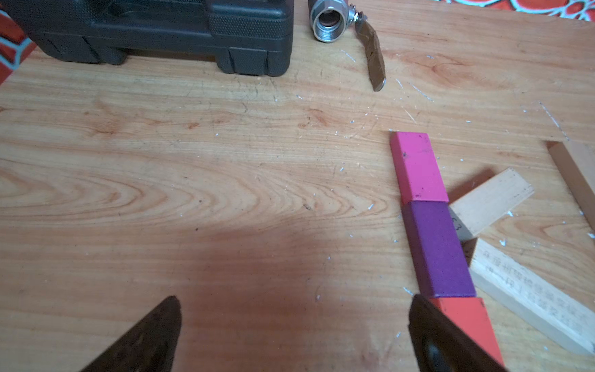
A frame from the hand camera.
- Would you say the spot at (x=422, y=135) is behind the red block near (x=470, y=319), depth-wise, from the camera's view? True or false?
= true
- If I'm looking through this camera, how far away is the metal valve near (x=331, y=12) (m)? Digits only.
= 0.254
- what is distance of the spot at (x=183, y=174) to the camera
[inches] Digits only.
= 7.0
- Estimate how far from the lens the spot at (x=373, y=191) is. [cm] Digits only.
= 18.6
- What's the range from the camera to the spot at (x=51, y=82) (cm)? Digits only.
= 20.5
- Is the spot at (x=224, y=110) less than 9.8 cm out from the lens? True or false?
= false
